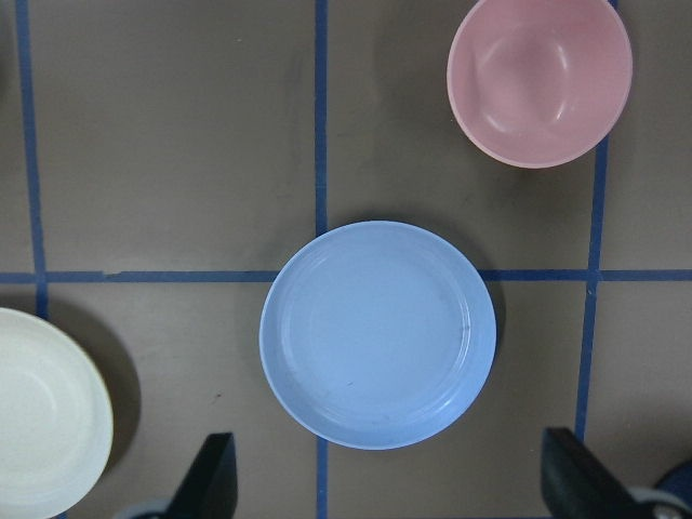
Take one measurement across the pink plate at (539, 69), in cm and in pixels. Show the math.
Actual span ≈ 13.4 cm
Edges: (448, 83), (629, 83)
Span in the image = 629 − 448 = 181 px
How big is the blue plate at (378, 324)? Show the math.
Actual span ≈ 20.2 cm
Edges: (272, 388), (482, 282)
Span in the image = √((482 − 272)² + (388 − 282)²) = 235 px
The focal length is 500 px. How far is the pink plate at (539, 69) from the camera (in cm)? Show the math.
Distance from the camera = focal length × actual span ÷ span in the image = 500 × 13.4 ÷ 181 = 37.0 cm
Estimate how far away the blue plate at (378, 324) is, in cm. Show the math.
Distance from the camera = focal length × actual span ÷ span in the image = 500 × 20.2 ÷ 235 = 43.0 cm
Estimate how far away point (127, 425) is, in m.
0.46
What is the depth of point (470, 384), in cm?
44.2
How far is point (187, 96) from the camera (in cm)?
41.9
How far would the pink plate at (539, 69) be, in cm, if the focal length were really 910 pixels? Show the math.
Distance from the camera = focal length × actual span ÷ span in the image = 910 × 13.4 ÷ 181 = 67.4 cm
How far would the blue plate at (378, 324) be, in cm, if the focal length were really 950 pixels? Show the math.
Distance from the camera = focal length × actual span ÷ span in the image = 950 × 20.2 ÷ 235 = 81.7 cm
